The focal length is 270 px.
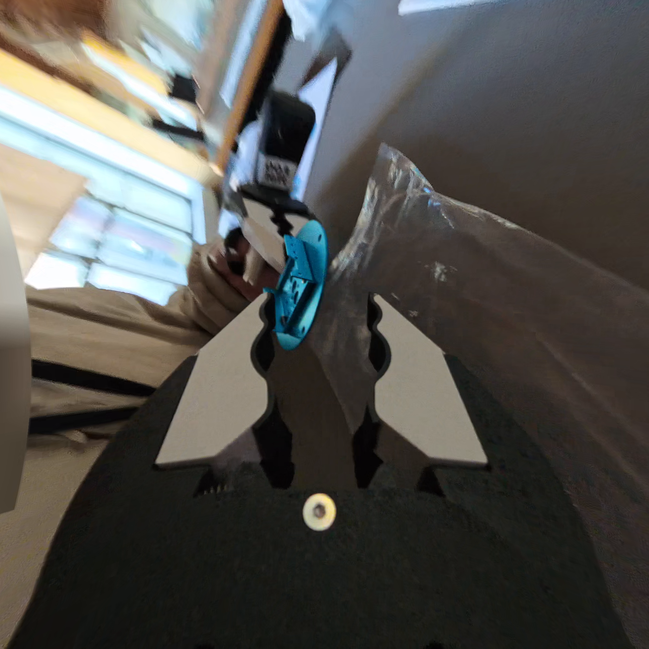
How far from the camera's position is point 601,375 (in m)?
0.114

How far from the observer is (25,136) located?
3232 millimetres

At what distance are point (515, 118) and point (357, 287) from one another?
148mm

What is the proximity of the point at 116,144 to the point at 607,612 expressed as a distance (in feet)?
17.486

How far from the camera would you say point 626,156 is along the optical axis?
0.122m

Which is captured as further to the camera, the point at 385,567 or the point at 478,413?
the point at 478,413

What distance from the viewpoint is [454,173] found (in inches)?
7.48

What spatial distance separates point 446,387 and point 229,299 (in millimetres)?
305

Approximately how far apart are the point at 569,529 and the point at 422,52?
336 millimetres

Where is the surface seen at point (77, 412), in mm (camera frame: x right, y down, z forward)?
(-230, 82, 253)

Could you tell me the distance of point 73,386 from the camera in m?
0.269

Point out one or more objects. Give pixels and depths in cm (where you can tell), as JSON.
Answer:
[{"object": "clear plastic bag", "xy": [421, 253]}, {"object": "round blue disc", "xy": [305, 281], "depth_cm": 14.8}]

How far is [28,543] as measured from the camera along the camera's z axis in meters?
0.197

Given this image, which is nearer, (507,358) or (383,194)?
(507,358)

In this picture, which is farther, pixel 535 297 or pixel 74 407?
pixel 74 407

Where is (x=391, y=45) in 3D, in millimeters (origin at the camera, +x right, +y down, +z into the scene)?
(68, -281, 274)

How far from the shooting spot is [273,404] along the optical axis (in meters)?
0.076

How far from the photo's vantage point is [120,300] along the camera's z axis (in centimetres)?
38.0
